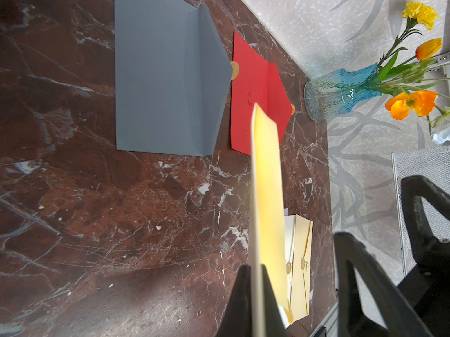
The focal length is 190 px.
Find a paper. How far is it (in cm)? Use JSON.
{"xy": [172, 61], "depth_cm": 26.3}
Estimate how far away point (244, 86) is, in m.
0.38
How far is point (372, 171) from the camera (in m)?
0.71
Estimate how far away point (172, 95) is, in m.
0.26
